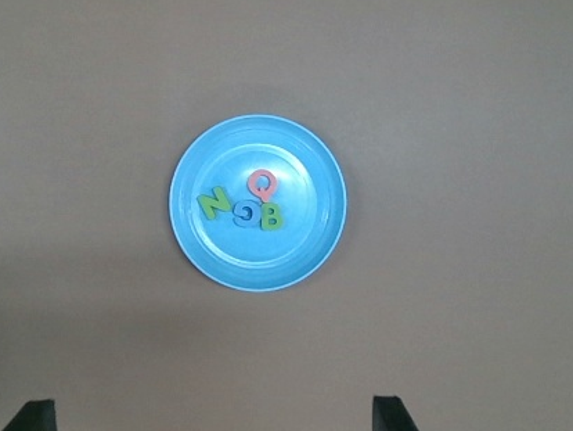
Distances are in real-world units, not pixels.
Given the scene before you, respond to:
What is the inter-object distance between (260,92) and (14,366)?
0.432m

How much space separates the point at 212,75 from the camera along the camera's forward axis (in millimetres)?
607

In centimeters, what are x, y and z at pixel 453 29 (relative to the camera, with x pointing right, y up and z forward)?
(19.1, 21.3, 62.5)

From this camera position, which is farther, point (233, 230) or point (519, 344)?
point (519, 344)

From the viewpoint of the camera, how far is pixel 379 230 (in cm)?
63.2

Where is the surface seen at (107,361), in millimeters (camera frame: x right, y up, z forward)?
(-211, -171, 618)

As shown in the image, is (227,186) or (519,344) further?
(519,344)

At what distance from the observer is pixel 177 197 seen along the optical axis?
1.954ft

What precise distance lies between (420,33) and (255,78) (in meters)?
0.196

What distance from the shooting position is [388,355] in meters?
0.642

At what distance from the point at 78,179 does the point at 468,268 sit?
0.466 metres

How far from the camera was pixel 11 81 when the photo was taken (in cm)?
59.1

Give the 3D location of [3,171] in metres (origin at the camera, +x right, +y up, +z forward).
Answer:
(-0.327, 0.051, 0.596)

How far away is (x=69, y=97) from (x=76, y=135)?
0.043 m

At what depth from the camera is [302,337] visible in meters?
0.633

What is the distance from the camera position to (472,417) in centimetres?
65.4

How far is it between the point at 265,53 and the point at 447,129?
0.228 m

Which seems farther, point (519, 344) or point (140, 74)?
point (519, 344)

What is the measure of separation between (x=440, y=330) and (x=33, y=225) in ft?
1.615

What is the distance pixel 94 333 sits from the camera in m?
0.615

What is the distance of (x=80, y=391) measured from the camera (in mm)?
618
